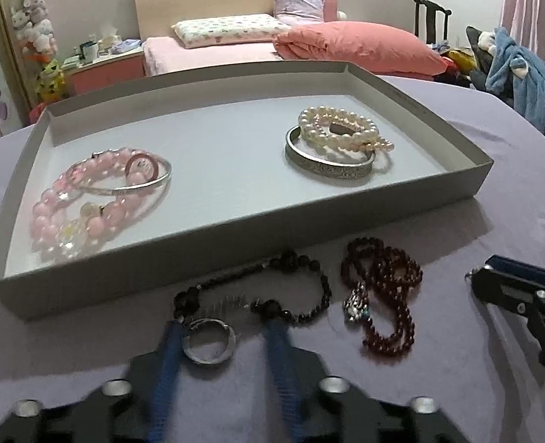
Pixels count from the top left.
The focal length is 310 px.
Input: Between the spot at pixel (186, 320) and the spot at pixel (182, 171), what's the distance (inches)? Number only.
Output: 4.3
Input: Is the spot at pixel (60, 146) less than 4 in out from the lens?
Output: No
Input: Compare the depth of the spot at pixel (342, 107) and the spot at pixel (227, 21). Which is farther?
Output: spot at pixel (227, 21)
